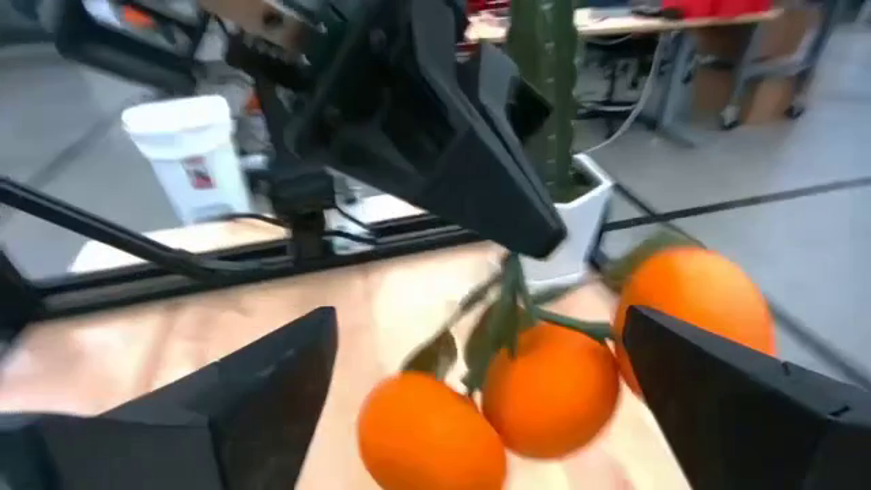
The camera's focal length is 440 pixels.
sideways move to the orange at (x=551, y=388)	right by 2.0 cm
